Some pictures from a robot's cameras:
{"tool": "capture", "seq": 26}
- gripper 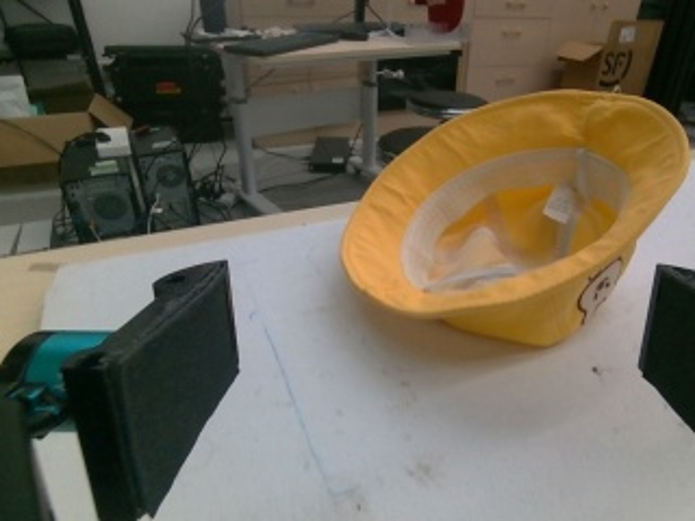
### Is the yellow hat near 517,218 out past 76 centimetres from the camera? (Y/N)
N

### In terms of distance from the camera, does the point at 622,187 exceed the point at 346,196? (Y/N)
N

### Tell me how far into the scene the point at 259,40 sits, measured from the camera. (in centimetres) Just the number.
145.0

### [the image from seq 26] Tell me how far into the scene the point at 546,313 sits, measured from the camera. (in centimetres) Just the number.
26.1

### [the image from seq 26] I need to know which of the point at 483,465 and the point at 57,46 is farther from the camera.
point at 57,46

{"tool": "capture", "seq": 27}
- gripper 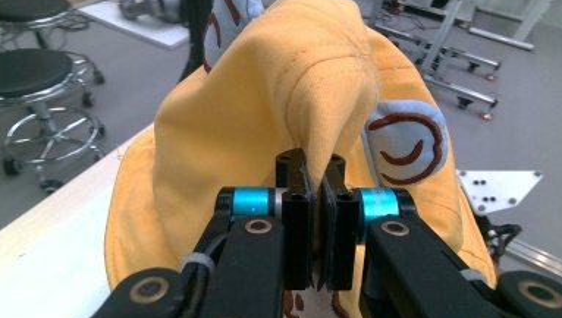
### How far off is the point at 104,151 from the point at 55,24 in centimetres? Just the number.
56.9

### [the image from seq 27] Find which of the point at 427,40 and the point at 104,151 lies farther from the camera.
point at 427,40

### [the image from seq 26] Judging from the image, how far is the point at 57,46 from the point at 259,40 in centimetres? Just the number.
148.8

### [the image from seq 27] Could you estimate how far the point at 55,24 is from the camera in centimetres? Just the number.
131.5

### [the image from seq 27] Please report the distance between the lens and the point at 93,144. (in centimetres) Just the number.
130.9

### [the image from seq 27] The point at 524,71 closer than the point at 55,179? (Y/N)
N

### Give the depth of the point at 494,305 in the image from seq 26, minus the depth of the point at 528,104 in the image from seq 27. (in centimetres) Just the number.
-189.6

